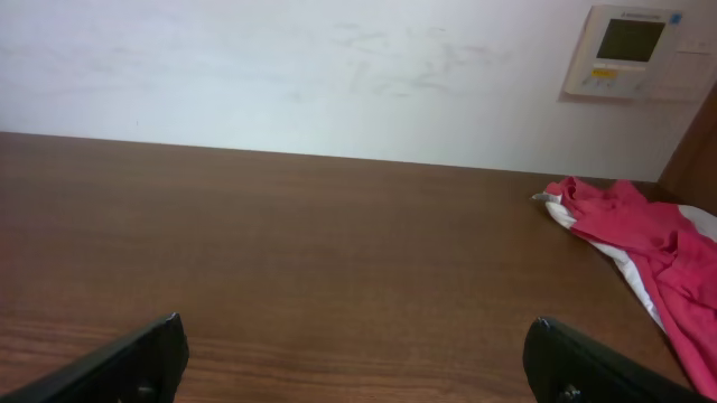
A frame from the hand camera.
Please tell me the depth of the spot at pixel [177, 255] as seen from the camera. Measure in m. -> 0.372m
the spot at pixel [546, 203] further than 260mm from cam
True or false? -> true
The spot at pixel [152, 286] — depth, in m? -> 0.334m
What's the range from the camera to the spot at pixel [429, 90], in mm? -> 574mm
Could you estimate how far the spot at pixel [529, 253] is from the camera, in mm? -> 423mm
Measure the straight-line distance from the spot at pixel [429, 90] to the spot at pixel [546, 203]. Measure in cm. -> 24.3cm
